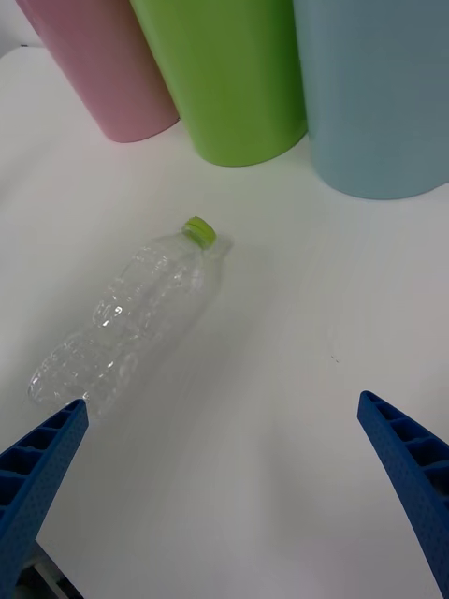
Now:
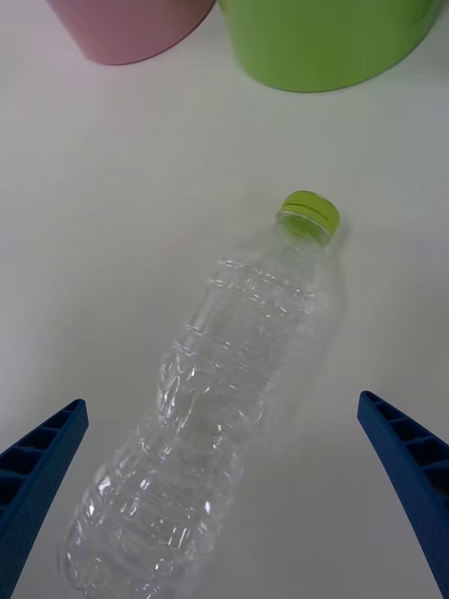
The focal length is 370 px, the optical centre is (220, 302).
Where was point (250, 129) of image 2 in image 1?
[192, 186]
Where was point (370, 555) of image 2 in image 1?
[201, 422]
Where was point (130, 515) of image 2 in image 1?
[66, 372]
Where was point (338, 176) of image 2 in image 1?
[234, 216]
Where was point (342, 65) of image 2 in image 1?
[246, 153]
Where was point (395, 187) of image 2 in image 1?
[264, 224]
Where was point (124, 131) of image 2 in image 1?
[119, 182]
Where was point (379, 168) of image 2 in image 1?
[258, 212]
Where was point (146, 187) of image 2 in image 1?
[124, 216]
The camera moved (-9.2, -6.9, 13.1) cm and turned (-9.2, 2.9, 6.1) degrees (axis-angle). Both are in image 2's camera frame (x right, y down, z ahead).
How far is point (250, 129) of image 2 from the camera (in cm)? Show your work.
Match in image 1: (192, 186)
Lens distortion: small
With the camera's turn undone = (192, 186) rotated by (9.2, -2.9, -6.1) degrees = (154, 121)
Shift in x = 154 - 250 = -96 px
Pixels from centre = 154 - 220 = -66 px
Depth = (focal length · move right - pixels from centre · move ahead) / shift = (370 · (-9.2) - (-66) · 13.1) / (-96) = (-3404 - (-864.6)) / (-96) = -2539.4 / (-96) = 26.5 cm
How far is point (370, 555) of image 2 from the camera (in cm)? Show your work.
Match in image 1: (201, 422)
Lens distortion: too large to triangulate
Depth ≈ 17.0 cm
